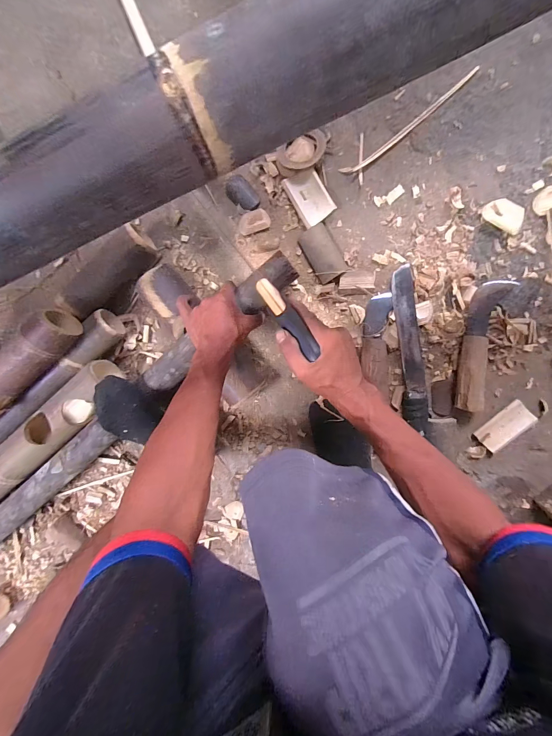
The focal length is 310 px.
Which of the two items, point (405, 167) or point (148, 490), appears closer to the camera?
point (148, 490)

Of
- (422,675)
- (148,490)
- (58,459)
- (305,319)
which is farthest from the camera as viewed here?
(58,459)

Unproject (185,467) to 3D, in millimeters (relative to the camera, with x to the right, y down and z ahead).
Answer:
(-98, 107, 339)

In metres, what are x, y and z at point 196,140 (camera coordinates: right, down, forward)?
(-0.052, -0.149, 0.205)

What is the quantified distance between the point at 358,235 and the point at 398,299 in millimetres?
134

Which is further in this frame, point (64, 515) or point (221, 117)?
point (64, 515)

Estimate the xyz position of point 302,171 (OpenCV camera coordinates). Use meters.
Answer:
(0.045, -0.336, 0.534)

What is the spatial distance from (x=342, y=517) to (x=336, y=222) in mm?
506

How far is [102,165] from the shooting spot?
8.25 inches

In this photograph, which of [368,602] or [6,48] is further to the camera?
[6,48]

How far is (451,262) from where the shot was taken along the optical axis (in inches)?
21.35

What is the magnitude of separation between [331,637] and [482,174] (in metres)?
0.66

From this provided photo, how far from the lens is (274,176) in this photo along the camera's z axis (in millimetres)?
554

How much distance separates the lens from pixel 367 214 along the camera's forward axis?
554 millimetres

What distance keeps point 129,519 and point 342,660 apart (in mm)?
218

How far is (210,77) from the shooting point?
186 mm

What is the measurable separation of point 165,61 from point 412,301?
477mm

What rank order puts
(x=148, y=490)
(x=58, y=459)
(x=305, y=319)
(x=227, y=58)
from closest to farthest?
(x=227, y=58), (x=148, y=490), (x=305, y=319), (x=58, y=459)

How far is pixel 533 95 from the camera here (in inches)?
19.57

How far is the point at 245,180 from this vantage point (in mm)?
554

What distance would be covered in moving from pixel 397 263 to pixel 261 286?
0.28 m

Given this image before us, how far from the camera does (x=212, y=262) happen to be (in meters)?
0.58

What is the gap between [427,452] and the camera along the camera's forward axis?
369 mm
